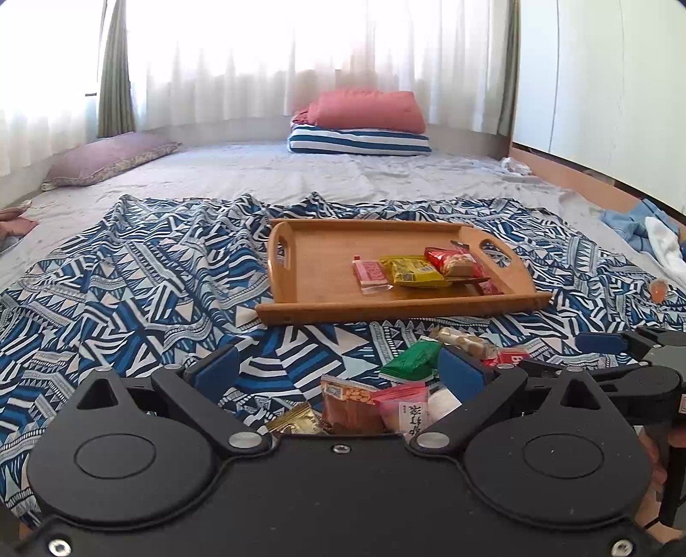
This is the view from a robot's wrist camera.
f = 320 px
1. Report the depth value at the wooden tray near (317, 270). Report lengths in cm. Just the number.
43.1
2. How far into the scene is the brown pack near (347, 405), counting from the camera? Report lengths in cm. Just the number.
22.8
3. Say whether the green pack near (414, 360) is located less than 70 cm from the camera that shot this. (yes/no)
Yes
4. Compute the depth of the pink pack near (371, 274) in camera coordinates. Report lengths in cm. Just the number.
41.1
